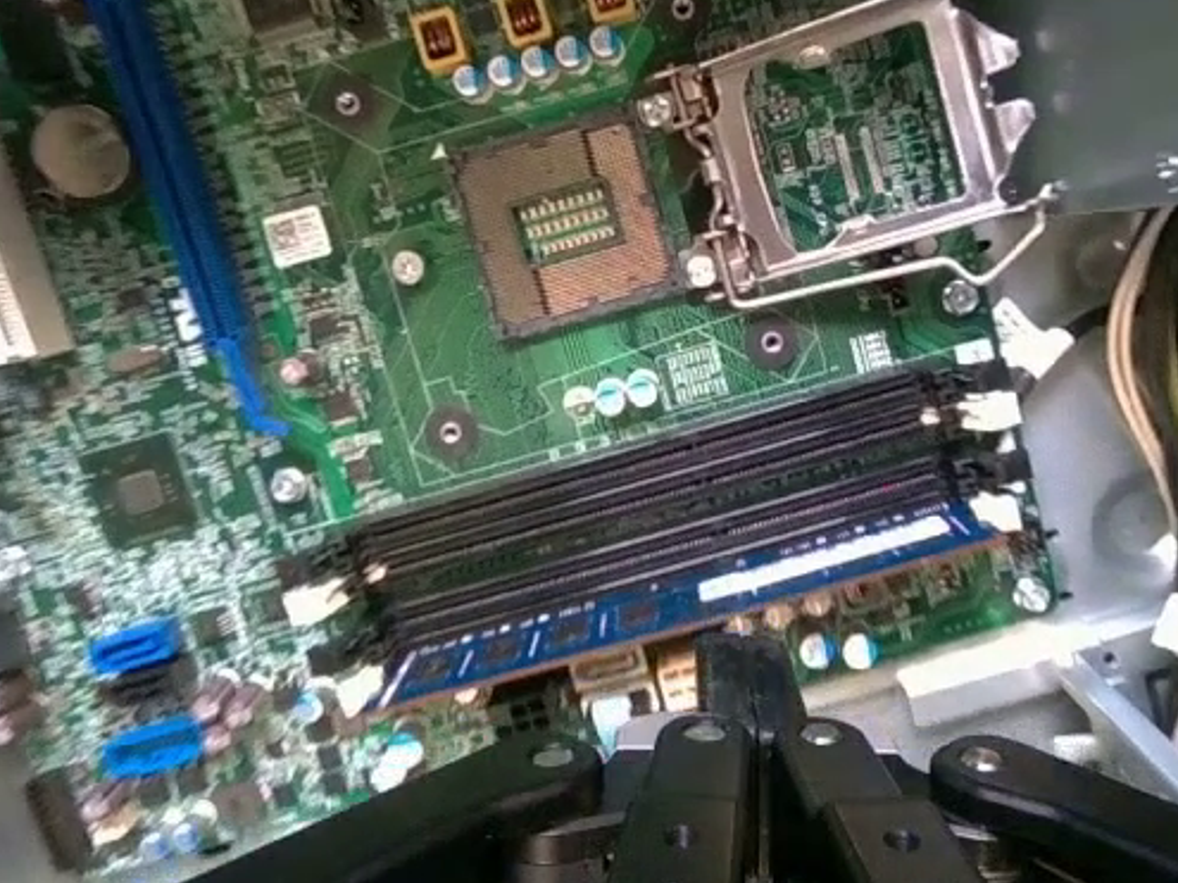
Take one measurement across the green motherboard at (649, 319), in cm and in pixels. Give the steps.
Real span ≈ 20.3 cm
Endpoints: (75, 343), (981, 306)
Span in the image = √((981 - 75)² + (343 - 306)²) = 907 px
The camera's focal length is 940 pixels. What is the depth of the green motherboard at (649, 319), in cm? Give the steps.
Distance from the camera = focal length × real span / span in the image = 940 × 20.3 / 907 = 21.0 cm
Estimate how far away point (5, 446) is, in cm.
21.1
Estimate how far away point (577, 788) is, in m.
0.104
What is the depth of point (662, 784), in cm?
10.2
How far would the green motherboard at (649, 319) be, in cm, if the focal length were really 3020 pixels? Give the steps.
Distance from the camera = focal length × real span / span in the image = 3020 × 20.3 / 907 = 67.6 cm
